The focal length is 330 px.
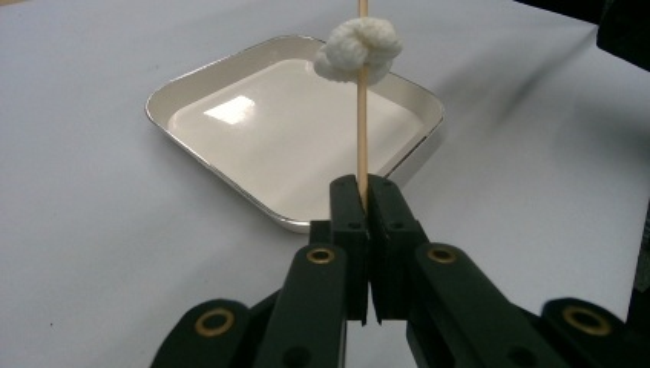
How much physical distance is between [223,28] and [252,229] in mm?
231

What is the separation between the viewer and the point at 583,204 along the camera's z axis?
199mm

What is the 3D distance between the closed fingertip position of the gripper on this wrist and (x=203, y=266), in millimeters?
82

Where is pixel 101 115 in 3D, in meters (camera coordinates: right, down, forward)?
(-0.146, -0.045, 0.216)

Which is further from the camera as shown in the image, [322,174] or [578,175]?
[578,175]

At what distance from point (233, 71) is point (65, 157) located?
0.120 meters

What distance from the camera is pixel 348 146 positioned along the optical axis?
0.698ft

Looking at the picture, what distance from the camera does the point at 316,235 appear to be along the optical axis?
0.283ft

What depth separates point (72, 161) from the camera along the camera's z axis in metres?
0.188

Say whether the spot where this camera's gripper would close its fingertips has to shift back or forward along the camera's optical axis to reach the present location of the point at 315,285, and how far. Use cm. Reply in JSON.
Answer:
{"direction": "back", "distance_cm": 5.2}

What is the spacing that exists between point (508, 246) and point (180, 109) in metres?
0.215

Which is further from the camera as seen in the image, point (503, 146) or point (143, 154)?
point (503, 146)

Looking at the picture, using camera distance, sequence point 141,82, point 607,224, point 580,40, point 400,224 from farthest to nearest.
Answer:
point 580,40
point 141,82
point 607,224
point 400,224

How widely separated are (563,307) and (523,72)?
311 millimetres

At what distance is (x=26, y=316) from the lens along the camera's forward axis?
0.433 feet

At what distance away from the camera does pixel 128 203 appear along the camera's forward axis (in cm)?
17.2

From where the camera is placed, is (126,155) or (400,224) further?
(126,155)

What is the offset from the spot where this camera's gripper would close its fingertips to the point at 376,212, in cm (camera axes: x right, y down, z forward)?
(0.4, 0.0, -2.7)

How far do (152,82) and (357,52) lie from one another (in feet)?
0.628

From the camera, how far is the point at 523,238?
0.587ft

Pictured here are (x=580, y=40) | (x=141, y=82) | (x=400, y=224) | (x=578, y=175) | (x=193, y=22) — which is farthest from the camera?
(x=580, y=40)

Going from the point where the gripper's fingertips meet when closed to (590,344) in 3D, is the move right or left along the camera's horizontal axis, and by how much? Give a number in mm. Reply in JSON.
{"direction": "right", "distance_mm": 32}

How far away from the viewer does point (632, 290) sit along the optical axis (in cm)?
16.3

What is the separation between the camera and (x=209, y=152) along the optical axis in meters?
0.199

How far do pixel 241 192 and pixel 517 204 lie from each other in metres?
0.157

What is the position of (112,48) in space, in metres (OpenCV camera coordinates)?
(-0.175, -0.112, 0.272)

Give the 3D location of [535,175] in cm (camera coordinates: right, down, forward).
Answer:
(13.5, -0.6, 21.3)
